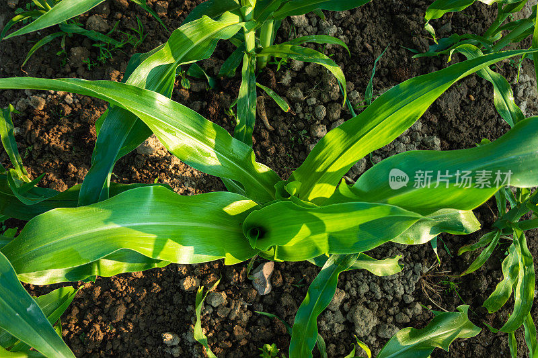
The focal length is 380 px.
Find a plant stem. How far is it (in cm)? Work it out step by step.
Position in the image: (265, 41)
Edge pixels: (260, 69), (269, 20)
Size in pixels = √((269 - 260)² + (69 - 20)²) = 50 px
True size ≈ 6.4 cm
Depth = focal length · true size / size in pixels = 380 · 6.4 / 50 = 48.6 cm
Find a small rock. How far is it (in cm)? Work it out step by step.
Position in the image: (262, 277)
Edge pixels: (259, 294), (265, 262)
Size in pixels = √((265 - 259)² + (294 - 262)²) = 33 px
True size ≈ 4.4 cm
Depth = focal length · true size / size in pixels = 380 · 4.4 / 33 = 50.7 cm
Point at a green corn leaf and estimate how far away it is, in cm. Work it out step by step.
Position in the image: (152, 80)
Edge pixels: (80, 203), (228, 13)
Size in pixels = √((228 - 80)² + (203 - 13)²) = 241 px
True size ≈ 24.6 cm
Depth = focal length · true size / size in pixels = 380 · 24.6 / 241 = 38.8 cm
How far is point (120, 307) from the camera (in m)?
0.494
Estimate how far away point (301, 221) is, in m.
0.341
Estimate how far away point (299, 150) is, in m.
0.563
